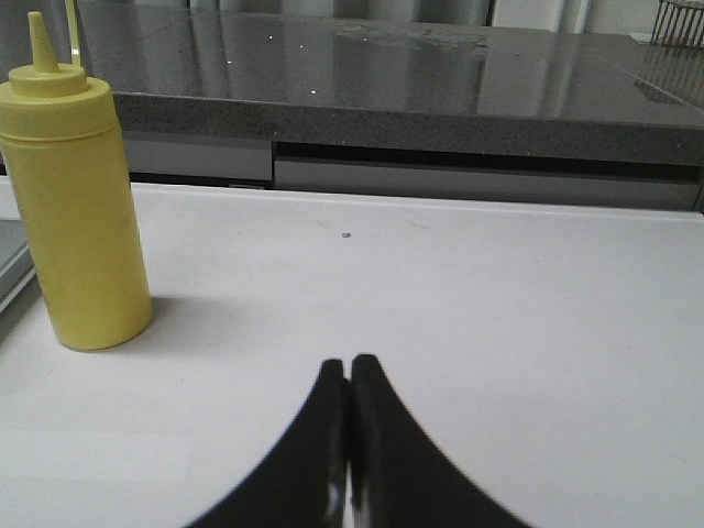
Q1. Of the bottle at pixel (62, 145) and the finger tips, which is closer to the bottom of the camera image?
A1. the finger tips

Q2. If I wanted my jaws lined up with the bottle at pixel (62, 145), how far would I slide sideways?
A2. left: 0.155 m

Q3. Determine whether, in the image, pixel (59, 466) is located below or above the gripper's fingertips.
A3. below

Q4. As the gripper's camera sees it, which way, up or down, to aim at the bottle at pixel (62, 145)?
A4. up

